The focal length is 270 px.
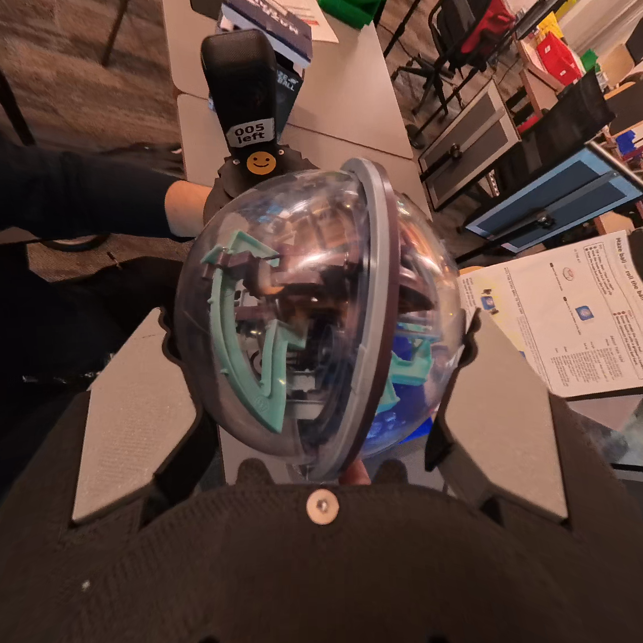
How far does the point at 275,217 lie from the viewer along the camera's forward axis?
0.374 ft

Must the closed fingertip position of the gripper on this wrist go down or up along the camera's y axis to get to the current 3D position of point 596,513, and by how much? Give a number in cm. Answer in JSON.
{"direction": "down", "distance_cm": 5.2}

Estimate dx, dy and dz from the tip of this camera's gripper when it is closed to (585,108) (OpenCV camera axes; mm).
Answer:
(1595, -1273, 1476)

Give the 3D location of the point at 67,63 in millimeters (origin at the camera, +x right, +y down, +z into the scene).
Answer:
(-1167, -1189, 1241)

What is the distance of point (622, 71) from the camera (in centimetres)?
290.4

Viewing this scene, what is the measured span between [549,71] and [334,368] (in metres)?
3.544

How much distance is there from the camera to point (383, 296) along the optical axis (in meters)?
0.084

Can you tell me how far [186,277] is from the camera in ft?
0.400

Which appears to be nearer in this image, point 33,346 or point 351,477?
point 351,477

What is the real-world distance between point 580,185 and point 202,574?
3.203 ft

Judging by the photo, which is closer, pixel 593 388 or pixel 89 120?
pixel 593 388

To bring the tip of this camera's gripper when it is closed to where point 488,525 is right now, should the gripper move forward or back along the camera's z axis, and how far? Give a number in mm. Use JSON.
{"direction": "back", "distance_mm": 105}

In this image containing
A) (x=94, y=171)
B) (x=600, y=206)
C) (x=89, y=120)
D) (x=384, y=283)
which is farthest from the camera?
(x=89, y=120)

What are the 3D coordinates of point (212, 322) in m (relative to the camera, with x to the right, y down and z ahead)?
(-0.043, 0.000, 0.105)

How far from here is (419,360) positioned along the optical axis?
10.7 centimetres

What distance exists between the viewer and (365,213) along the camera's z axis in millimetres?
100

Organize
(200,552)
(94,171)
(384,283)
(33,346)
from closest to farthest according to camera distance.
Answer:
1. (200,552)
2. (384,283)
3. (94,171)
4. (33,346)

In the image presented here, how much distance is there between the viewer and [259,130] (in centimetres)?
21.9

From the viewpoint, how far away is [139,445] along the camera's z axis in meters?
0.064

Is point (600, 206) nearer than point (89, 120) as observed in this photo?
Yes

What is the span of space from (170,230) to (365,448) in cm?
33.9

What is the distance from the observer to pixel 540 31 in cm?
224.8

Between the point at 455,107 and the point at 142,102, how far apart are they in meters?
3.123

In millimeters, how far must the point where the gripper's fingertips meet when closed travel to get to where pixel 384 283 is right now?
71

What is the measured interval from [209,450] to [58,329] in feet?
1.547

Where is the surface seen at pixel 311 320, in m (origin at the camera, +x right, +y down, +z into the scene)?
(-0.004, 0.000, 0.101)

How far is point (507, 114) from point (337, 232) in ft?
3.452
